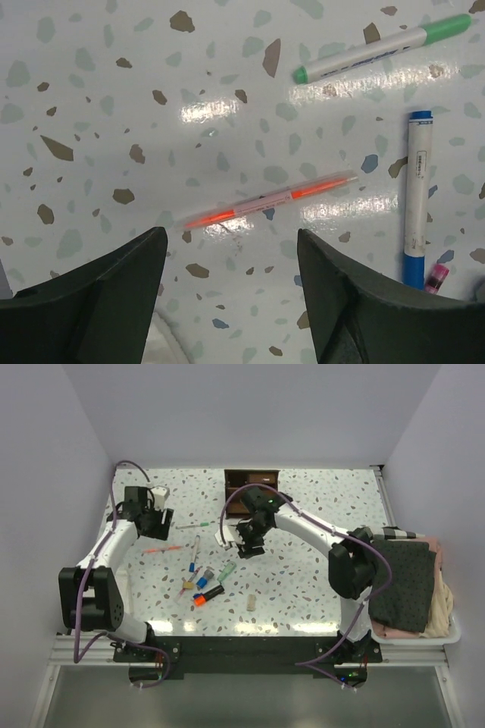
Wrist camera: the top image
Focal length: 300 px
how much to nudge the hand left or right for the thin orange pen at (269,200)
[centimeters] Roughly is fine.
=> From here, 3 centimeters to the right.
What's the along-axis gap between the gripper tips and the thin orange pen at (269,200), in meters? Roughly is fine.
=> 0.07 meters forward.
